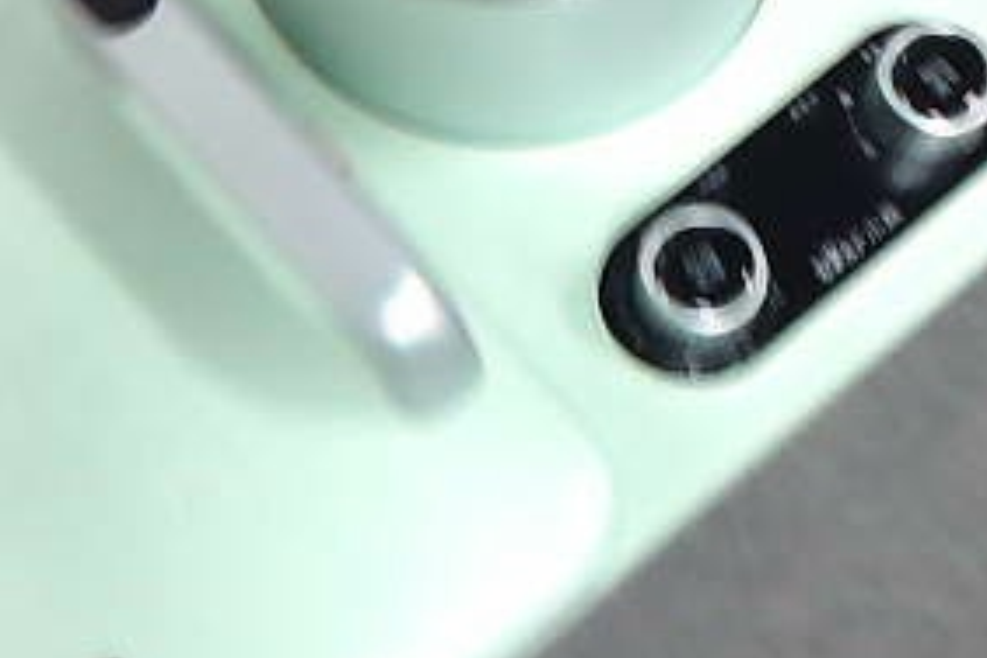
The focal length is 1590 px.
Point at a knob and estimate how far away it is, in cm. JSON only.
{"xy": [932, 99], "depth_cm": 42.2}
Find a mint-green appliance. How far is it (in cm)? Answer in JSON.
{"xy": [1, 330], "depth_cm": 37.4}
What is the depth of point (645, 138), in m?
0.435
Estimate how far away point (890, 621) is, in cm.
45.4
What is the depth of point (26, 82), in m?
0.393
